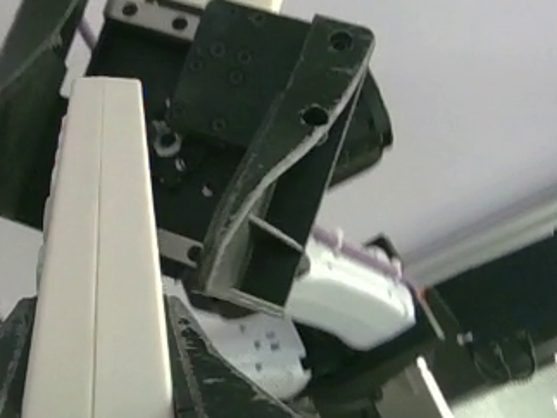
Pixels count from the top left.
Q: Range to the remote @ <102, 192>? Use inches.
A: 5.4 inches or so.
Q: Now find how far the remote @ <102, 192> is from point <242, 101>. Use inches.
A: It's about 5.4 inches.
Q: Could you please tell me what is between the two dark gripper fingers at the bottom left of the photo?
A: A long, cream-coloured object with a seam running along it is between the fingers.
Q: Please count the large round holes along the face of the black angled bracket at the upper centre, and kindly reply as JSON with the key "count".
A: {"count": 2}
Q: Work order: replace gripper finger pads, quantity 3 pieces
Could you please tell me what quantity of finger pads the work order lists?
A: 3 pieces
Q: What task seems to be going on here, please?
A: A robot gripping an object
